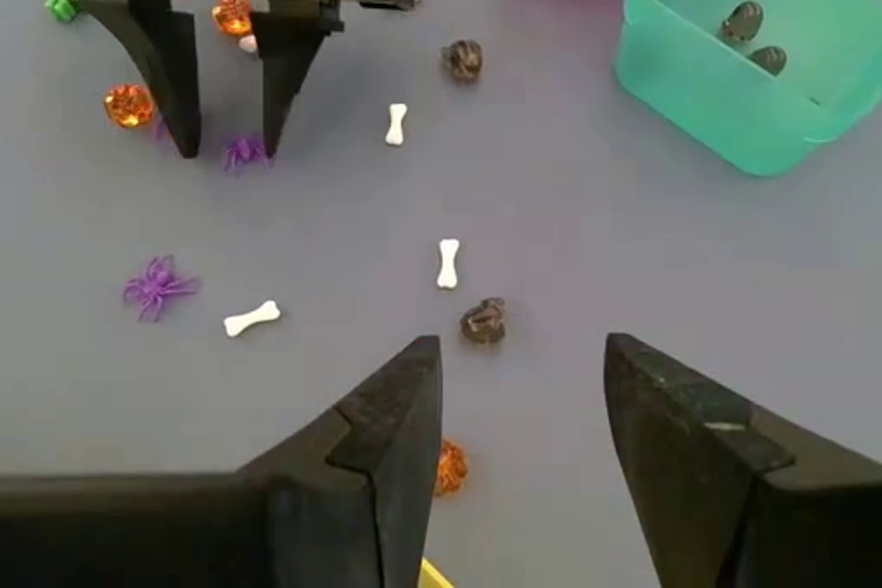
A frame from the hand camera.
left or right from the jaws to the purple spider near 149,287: left
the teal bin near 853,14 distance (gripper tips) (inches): 15.0
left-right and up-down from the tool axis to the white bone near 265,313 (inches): 4.2 to the left; 2.1 down
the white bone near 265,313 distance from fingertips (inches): 7.3
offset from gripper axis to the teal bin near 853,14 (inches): 9.1 to the right; 3.4 up
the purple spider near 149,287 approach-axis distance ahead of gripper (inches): 5.9
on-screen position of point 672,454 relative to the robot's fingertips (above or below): below
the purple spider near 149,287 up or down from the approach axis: down
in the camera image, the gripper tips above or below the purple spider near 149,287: below
